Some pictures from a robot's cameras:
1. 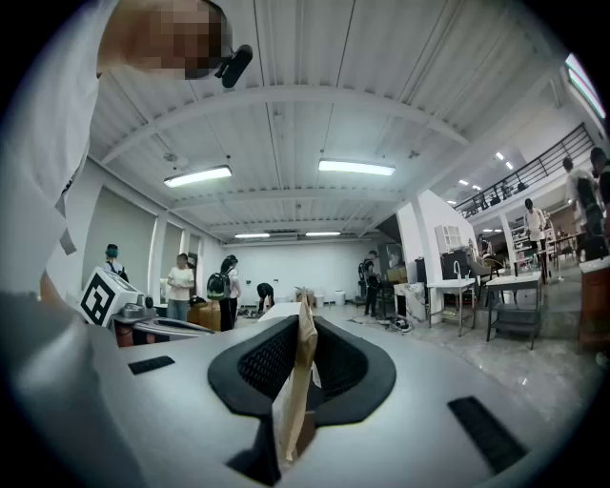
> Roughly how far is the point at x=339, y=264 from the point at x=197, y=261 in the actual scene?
A straight line from the point at x=339, y=264 to the point at x=197, y=261 would be 4.9 meters long.
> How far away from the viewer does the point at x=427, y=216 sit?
The depth of the point at x=427, y=216 is 2.4 meters.
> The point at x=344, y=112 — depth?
The picture puts the point at x=344, y=112 at a depth of 1.3 meters.
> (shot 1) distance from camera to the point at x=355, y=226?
The point at x=355, y=226 sits 4.8 meters from the camera.
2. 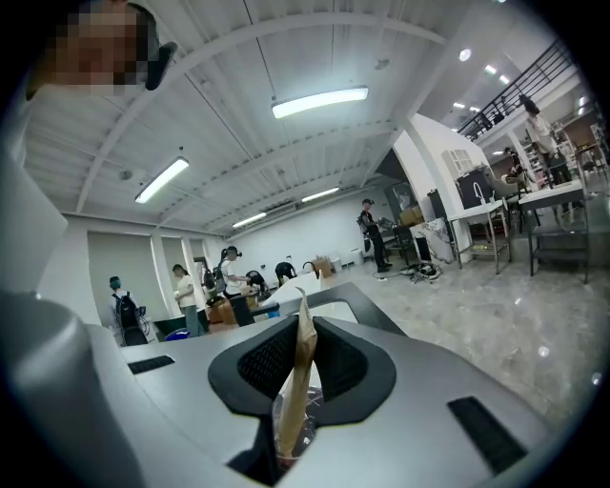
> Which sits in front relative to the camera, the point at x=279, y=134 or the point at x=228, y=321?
Between the point at x=279, y=134 and the point at x=228, y=321, the one more in the foreground is the point at x=279, y=134.
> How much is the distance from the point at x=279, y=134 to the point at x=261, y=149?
The vector from the point at x=279, y=134 to the point at x=261, y=149 has a length of 0.4 meters.
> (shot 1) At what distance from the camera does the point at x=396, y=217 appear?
By my estimate, the point at x=396, y=217 is 3.9 meters from the camera.
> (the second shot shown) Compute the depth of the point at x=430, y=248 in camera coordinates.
The depth at the point at x=430, y=248 is 1.9 meters.
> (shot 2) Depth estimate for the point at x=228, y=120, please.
The distance from the camera to the point at x=228, y=120 is 1.4 meters.
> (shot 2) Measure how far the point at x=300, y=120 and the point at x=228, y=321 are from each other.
The distance separating the point at x=300, y=120 and the point at x=228, y=321 is roughly 4.0 meters.
